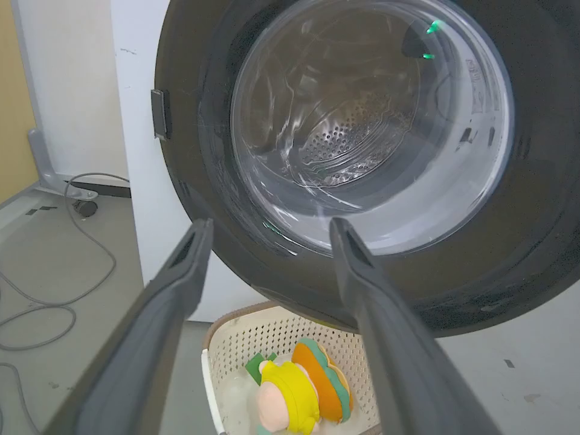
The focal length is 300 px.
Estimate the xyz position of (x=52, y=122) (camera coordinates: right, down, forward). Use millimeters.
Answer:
(-763, -305, 889)

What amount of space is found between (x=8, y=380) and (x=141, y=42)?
628 millimetres

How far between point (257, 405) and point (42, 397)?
0.377 metres

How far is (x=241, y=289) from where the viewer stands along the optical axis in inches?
22.52

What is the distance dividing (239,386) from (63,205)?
871 millimetres

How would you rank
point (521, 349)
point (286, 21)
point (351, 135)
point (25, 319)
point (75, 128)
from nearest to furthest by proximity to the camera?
1. point (286, 21)
2. point (351, 135)
3. point (25, 319)
4. point (521, 349)
5. point (75, 128)

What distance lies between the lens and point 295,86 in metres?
0.418

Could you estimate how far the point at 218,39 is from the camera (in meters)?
0.338

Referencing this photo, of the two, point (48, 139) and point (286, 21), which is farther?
point (48, 139)

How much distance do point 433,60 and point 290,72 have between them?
19.0 centimetres

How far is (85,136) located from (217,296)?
753 millimetres

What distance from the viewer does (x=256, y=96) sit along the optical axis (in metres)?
0.409

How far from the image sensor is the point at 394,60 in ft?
1.307

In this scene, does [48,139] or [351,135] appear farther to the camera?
[48,139]

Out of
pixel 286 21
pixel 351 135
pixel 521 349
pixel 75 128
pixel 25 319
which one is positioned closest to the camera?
pixel 286 21

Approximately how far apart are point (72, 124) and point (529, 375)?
4.665 feet

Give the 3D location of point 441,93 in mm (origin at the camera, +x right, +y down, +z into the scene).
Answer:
(209, -171, 408)

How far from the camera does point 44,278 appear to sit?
27.62 inches

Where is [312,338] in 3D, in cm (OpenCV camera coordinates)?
(4.4, 24.6, 60.7)

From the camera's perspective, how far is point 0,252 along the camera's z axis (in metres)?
0.747

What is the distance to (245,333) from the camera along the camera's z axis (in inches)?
21.16

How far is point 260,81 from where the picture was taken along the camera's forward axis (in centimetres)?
39.8
